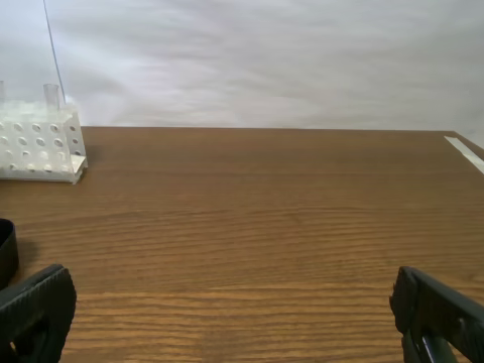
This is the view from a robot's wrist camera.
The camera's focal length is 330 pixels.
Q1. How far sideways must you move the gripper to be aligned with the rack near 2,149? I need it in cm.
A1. 30cm left

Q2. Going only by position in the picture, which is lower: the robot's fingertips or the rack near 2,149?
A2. the robot's fingertips

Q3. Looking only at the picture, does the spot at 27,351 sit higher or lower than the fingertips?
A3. lower

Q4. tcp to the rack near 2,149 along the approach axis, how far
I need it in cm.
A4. 31cm

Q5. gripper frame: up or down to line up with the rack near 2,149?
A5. down

